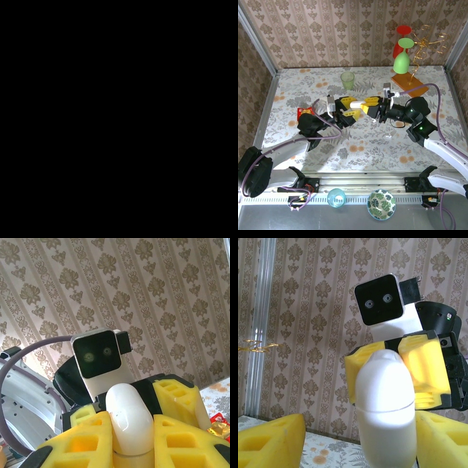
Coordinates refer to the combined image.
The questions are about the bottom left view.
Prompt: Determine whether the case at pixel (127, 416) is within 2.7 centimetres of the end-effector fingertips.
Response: Yes

